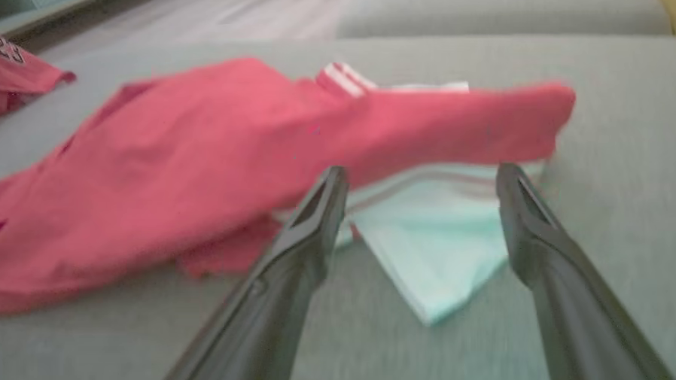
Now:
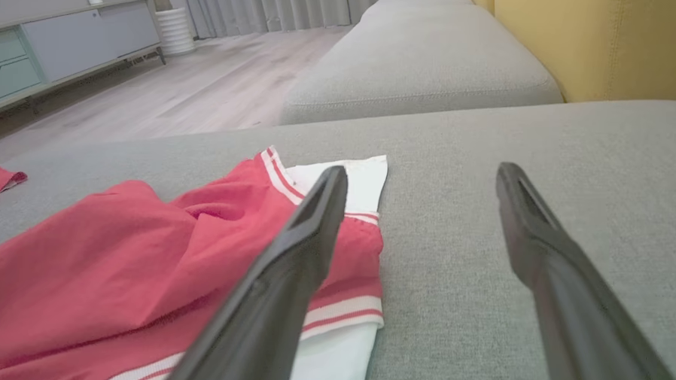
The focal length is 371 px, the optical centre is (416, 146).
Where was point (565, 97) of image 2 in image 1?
[675, 25]
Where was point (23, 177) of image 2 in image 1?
[72, 77]
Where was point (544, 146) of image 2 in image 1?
[672, 91]
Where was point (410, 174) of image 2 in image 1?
hidden
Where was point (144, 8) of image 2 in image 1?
out of view
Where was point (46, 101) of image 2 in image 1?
[115, 2]
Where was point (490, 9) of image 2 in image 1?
out of view
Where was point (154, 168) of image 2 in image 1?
hidden
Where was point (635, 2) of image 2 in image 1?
out of view
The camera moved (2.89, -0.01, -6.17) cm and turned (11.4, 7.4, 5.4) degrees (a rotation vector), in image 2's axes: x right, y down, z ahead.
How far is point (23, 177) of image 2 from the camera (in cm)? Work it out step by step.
Same point in image 1: (72, 77)
Lens distortion: too large to triangulate
Depth ≈ 42.6 cm
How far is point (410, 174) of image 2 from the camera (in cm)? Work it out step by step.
Same point in image 1: hidden, so can't triangulate
Depth ≈ 33.9 cm
